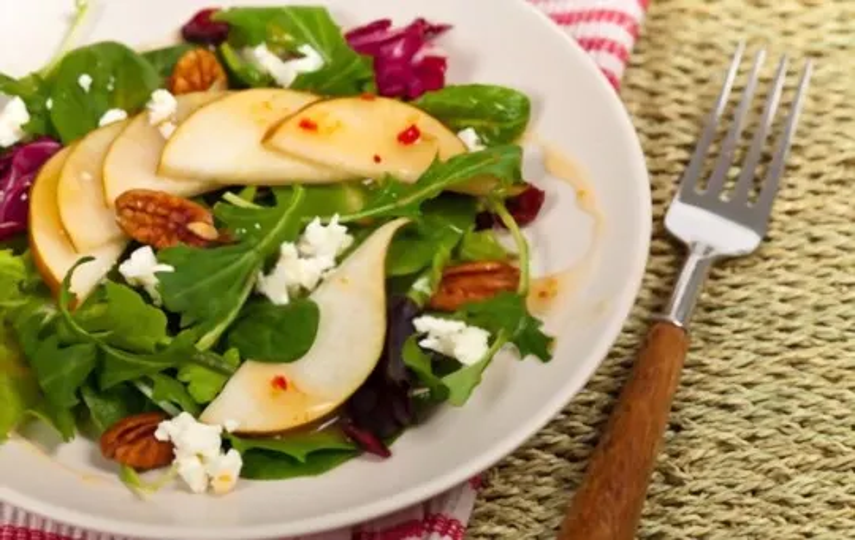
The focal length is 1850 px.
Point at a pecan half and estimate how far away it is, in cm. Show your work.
Location: (165, 219)
Edge pixels: (116, 208), (219, 233)
Span in the image = sqrt((219 - 116)**2 + (233 - 208)**2) = 106 px
Actual span ~ 3.0 cm
Depth = focal length * actual span / span in the image = 1850 * 3.0 / 106 = 52.4 cm
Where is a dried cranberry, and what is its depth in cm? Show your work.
Location: (516, 209)
Edge pixels: (475, 227), (545, 195)
Span in the image = sqrt((545 - 475)**2 + (227 - 195)**2) = 77 px
Actual span ~ 2.2 cm
Depth = focal length * actual span / span in the image = 1850 * 2.2 / 77 = 52.9 cm
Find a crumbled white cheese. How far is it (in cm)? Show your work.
Location: (304, 260)
Edge pixels: (265, 295), (342, 225)
Span in the image = sqrt((342 - 265)**2 + (295 - 225)**2) = 104 px
Actual span ~ 2.9 cm
Depth = focal length * actual span / span in the image = 1850 * 2.9 / 104 = 51.6 cm
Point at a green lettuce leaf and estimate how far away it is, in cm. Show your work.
Location: (290, 40)
Edge pixels: (214, 18), (372, 73)
Span in the image = sqrt((372 - 214)**2 + (73 - 18)**2) = 167 px
Actual span ~ 5.3 cm
Depth = focal length * actual span / span in the image = 1850 * 5.3 / 167 = 58.7 cm
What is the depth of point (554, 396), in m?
0.486
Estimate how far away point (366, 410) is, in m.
0.493
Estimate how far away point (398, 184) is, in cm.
52.6
